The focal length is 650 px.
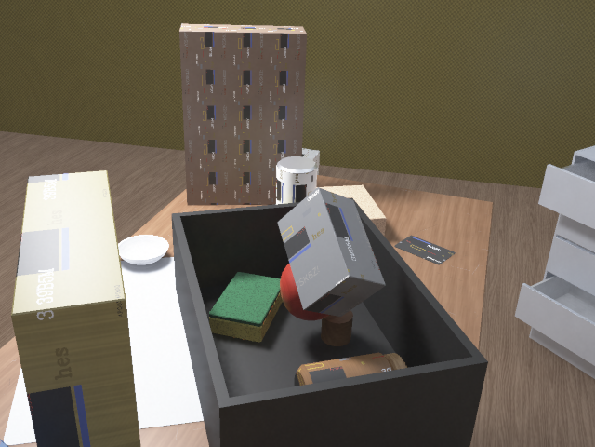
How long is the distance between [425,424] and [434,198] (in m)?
0.67

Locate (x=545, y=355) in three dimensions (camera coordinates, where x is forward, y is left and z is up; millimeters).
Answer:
(2221, -849, -451)

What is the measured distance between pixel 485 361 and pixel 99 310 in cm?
40.6

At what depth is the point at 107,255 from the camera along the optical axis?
0.39m

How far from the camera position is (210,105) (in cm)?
109.8

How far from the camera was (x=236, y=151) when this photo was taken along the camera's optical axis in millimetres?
1140

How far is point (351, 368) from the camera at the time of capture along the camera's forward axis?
0.67 m

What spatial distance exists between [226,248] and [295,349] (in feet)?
0.61

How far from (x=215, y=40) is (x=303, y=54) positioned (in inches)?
5.73

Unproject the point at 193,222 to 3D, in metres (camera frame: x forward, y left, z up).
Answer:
(0.883, 0.140, 0.002)

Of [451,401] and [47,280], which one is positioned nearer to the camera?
[47,280]

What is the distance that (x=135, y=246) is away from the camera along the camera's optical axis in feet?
3.35

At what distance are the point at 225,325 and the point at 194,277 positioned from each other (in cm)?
11.4

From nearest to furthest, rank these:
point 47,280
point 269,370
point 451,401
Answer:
point 47,280, point 451,401, point 269,370

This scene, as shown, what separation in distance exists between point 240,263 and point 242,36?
1.237ft

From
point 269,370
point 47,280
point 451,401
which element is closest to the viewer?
point 47,280

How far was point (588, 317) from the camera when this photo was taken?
2171 mm

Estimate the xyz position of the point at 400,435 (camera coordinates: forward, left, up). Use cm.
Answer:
(63.6, -10.1, -20.7)

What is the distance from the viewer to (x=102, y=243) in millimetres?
404

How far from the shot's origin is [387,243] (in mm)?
827

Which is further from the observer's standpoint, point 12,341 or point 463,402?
point 12,341

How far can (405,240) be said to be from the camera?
42.84 inches
